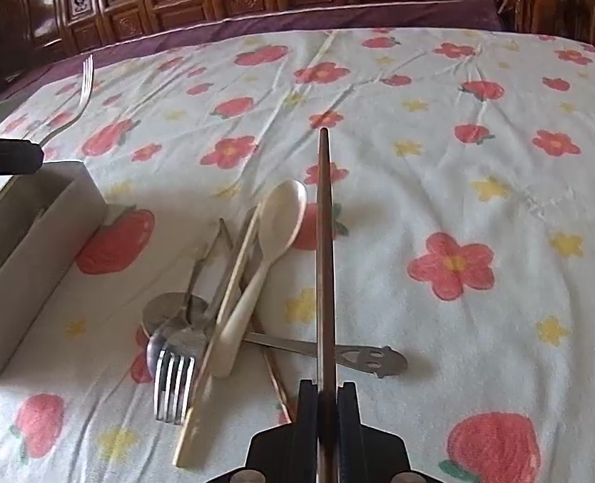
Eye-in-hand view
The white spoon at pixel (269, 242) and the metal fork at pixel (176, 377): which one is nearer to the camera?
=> metal fork
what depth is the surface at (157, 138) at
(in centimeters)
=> 47.5
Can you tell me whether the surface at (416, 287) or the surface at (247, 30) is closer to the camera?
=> surface at (416, 287)
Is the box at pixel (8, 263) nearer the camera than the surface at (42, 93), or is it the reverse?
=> box at pixel (8, 263)
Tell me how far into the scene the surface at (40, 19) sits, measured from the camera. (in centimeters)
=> 150.3
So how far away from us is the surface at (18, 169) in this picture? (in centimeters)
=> 21.4
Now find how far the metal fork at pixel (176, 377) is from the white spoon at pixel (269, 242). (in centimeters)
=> 11.5
